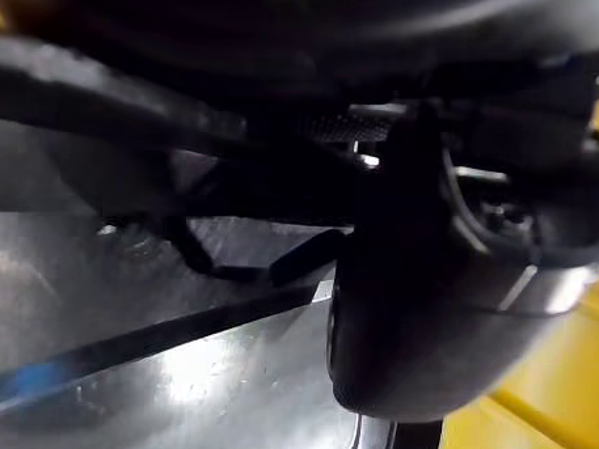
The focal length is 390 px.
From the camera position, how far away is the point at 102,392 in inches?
3.62

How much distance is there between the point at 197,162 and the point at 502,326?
6.3 centimetres

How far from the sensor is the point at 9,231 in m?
0.07

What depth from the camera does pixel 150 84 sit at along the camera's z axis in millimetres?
61

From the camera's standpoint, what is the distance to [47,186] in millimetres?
70

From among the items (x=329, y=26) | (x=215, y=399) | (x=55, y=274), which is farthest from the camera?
(x=215, y=399)

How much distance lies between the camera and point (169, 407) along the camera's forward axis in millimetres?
106

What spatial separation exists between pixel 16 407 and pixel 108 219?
0.158ft

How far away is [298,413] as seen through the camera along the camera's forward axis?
0.446ft

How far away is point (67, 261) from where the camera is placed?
78mm

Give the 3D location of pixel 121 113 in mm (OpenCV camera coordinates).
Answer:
(-28, -17, 62)

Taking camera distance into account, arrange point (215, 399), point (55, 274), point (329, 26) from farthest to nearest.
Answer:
point (215, 399), point (55, 274), point (329, 26)

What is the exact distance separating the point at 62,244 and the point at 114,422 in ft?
0.17

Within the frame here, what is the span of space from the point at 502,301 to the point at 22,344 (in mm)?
91

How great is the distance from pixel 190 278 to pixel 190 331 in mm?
16

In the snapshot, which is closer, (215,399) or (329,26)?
(329,26)

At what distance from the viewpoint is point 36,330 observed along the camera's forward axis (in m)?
0.08

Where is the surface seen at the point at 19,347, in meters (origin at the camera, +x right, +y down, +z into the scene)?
(-0.058, 0.025, 0.078)

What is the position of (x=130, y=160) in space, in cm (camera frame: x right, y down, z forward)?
(-3.2, -1.2, 7.5)

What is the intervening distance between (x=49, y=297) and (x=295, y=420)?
0.10m

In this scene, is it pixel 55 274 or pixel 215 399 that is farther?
pixel 215 399

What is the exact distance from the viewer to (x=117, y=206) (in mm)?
77

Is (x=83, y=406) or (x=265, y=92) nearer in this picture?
(x=265, y=92)
